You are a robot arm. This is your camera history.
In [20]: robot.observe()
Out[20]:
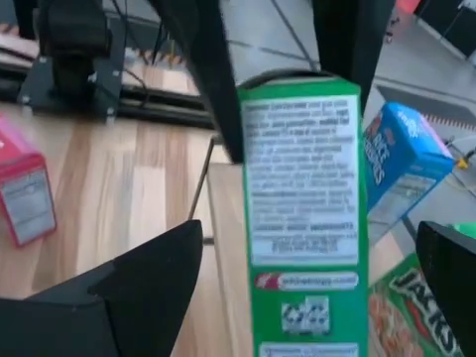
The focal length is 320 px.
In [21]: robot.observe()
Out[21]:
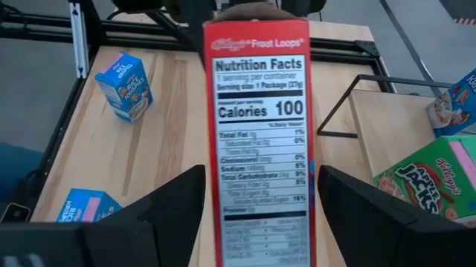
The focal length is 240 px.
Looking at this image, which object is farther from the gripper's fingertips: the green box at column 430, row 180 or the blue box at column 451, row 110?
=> blue box
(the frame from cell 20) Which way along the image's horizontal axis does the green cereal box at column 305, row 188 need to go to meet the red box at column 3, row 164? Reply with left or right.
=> left
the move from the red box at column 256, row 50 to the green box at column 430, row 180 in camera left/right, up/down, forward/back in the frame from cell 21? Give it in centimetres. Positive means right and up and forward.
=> (18.7, -8.1, 14.6)
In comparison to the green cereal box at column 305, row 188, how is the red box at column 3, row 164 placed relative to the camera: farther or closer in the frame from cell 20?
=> farther
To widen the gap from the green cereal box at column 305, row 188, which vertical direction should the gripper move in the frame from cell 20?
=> down
